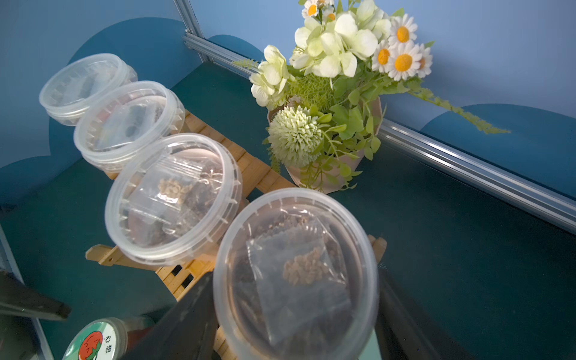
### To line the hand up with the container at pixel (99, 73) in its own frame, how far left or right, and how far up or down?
Left: 6.6 inches, up: 3.1 inches

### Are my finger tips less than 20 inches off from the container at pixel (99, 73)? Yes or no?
Yes

